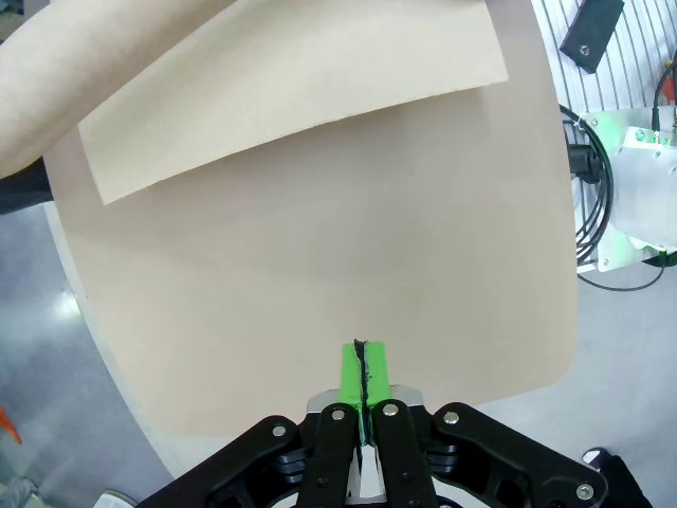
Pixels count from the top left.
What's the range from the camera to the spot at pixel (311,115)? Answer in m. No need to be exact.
It's about 0.24 m away.
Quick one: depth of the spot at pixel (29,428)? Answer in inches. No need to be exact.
Around 78 in.
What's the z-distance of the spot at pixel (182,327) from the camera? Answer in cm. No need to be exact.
Looks like 43 cm.
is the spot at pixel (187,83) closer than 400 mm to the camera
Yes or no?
yes
